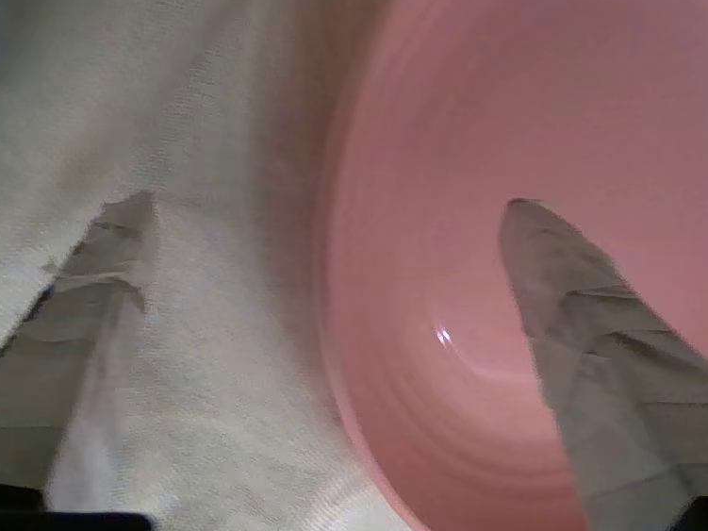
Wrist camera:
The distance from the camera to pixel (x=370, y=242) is 0.139 m.
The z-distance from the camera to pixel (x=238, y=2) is 0.111 m.
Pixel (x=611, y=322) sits 0.095 m from the camera.
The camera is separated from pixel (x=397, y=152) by 0.140 m.
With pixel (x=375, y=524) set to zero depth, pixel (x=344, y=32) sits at -0.043 m.
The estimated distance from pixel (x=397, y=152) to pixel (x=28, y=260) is 0.081 m.
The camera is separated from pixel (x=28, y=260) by 0.107 m.
